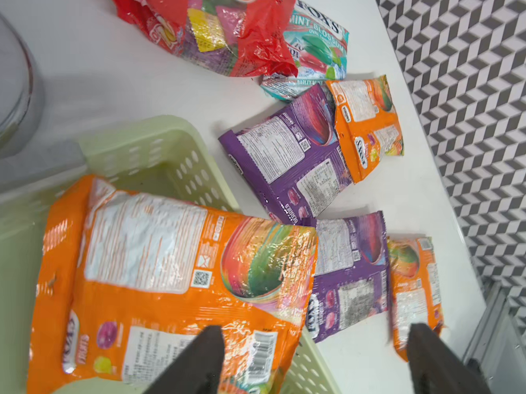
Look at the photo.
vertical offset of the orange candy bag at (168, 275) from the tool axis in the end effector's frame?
down by 1.9 inches
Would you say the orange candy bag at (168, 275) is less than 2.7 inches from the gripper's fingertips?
nope
